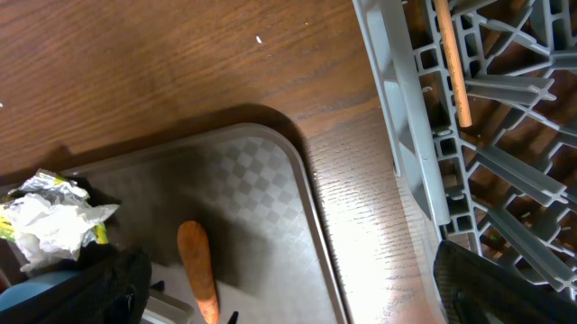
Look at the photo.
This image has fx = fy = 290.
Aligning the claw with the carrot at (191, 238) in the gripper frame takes 9.2 cm left and 11.5 cm down.
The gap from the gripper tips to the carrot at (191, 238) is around 21.3 cm.
